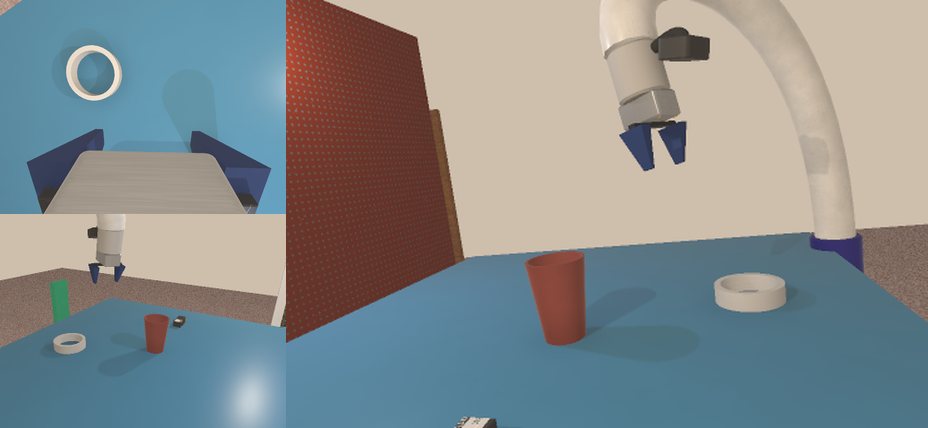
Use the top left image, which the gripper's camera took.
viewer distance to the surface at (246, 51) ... 11.3 in
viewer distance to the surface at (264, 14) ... 10.9 in
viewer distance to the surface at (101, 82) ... 12.3 in
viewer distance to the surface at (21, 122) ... 13.2 in
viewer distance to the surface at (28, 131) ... 13.3 in
